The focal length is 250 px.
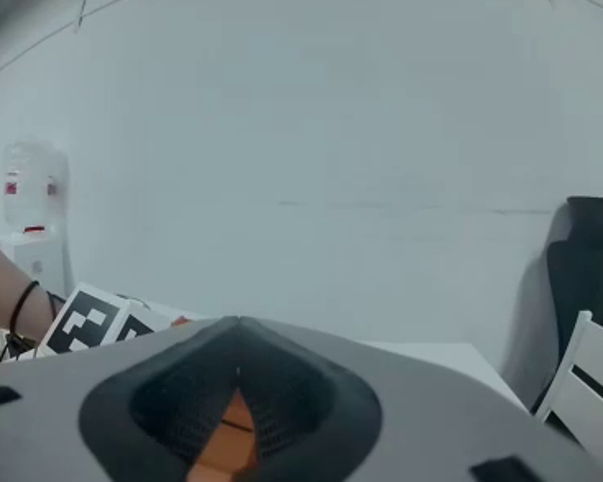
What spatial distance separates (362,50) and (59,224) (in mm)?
1518

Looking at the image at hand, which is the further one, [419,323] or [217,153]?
[419,323]

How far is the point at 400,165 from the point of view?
2.509 ft

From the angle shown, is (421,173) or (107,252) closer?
(421,173)

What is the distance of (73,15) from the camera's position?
2.166ft

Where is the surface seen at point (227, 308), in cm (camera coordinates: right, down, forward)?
(-26.0, 25.2, 88.1)

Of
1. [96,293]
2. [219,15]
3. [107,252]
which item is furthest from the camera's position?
[107,252]

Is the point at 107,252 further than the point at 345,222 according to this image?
Yes

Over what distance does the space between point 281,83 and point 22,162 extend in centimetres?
116.7

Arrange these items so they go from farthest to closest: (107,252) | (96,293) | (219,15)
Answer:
(107,252) > (219,15) > (96,293)

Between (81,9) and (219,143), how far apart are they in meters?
1.298

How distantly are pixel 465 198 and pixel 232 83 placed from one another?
2.903 ft

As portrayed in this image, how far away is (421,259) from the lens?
81.2cm

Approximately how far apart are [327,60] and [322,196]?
0.467 m

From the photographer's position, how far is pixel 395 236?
80.4 cm

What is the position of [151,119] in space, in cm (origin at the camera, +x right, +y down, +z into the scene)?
(-57.3, -46.4, 77.0)

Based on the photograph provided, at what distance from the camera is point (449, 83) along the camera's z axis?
0.703 metres

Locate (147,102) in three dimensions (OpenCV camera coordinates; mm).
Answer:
(-602, -539, 757)

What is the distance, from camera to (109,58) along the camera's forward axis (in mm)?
719

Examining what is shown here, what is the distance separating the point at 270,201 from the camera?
80.6cm

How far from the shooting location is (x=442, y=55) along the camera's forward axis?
684 mm

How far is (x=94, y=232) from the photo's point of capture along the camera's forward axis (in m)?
0.873

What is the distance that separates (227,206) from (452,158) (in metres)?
0.767
